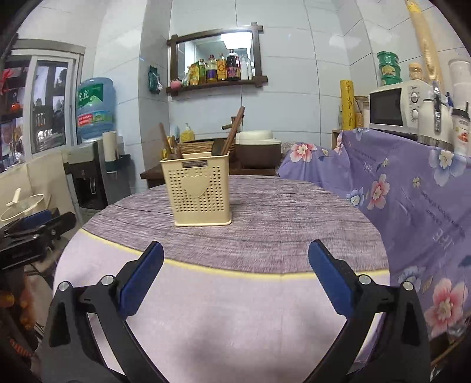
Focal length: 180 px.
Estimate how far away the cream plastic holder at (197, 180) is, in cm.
39.5
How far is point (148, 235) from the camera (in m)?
0.368
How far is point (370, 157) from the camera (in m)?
0.719
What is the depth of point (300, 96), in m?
1.165
